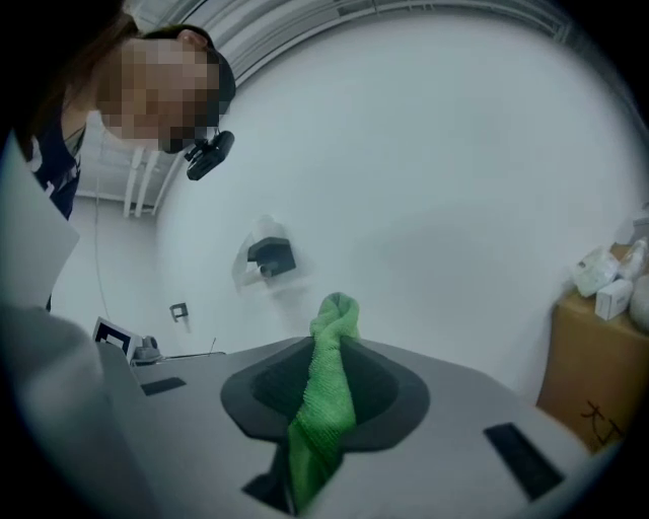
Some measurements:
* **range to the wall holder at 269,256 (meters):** 0.469
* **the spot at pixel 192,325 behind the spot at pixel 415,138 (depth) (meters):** 0.684
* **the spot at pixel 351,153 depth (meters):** 0.419
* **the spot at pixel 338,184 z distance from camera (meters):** 0.440
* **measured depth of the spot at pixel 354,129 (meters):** 0.411
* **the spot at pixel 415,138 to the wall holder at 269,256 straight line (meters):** 0.568
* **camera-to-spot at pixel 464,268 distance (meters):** 0.302
